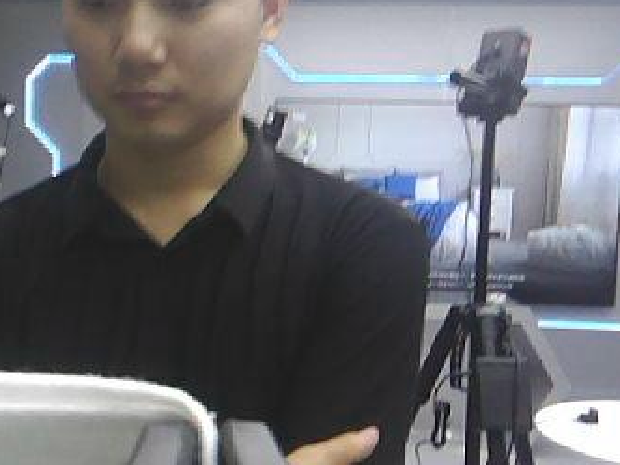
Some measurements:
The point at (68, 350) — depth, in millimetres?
approx. 628 millimetres
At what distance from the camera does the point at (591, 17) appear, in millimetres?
approx. 4601 millimetres
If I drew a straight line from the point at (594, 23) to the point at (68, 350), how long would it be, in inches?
approx. 172.3 inches
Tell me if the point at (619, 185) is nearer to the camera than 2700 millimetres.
no
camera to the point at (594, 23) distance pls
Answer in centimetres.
approx. 460.0 centimetres
